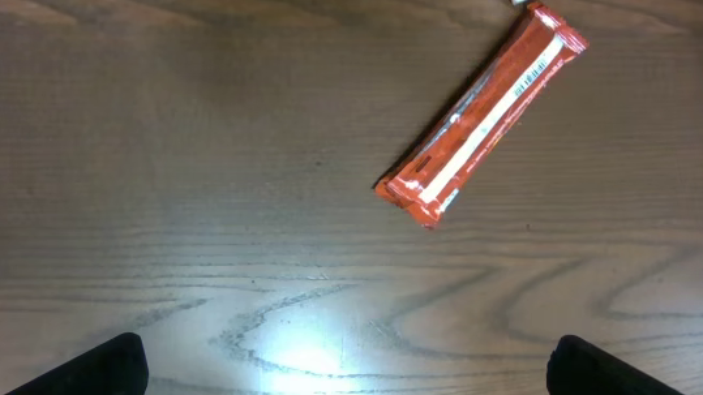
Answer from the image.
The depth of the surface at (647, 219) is 14.4 in.
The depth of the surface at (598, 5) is 13.2 in.
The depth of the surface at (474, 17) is 12.3 in.
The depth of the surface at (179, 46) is 10.6 in.
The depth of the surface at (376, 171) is 12.0 in.
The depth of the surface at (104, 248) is 10.6 in.
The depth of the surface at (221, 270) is 11.3 in.
